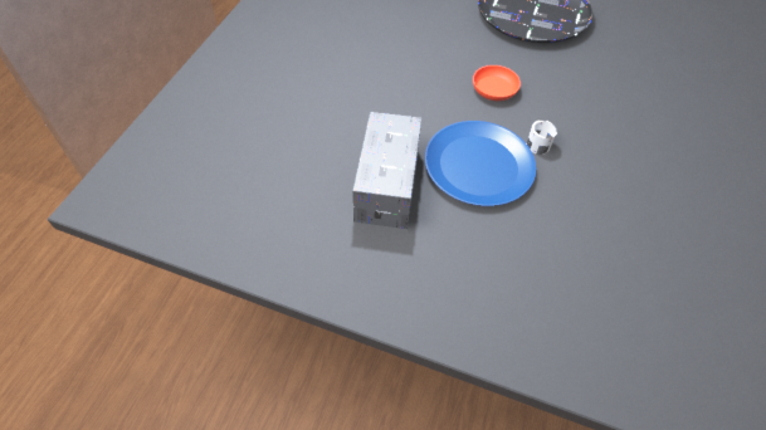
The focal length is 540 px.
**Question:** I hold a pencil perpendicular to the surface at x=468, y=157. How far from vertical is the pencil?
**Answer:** 0°

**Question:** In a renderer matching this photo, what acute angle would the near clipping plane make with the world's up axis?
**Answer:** 56°

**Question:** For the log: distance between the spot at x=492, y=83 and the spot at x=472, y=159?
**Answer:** 18.5 cm

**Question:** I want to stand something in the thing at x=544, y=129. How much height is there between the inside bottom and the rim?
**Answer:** 3.8 cm

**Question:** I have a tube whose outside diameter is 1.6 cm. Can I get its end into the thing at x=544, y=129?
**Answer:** yes

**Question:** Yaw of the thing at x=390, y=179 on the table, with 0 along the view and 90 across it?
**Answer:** 6°

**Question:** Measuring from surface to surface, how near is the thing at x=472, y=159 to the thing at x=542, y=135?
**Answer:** 0.6 cm

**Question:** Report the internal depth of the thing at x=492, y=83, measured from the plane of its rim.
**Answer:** 1.8 cm

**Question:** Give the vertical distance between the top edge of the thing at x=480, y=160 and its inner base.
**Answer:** 1.0 cm

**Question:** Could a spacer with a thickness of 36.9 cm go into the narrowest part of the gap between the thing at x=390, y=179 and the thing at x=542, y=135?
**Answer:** no

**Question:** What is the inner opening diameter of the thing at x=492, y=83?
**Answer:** 7.9 cm

